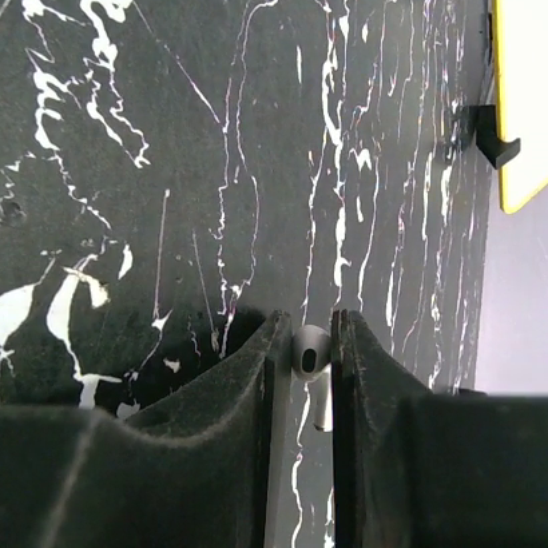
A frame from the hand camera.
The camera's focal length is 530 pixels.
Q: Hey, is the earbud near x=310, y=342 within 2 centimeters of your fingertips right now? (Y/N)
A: Y.
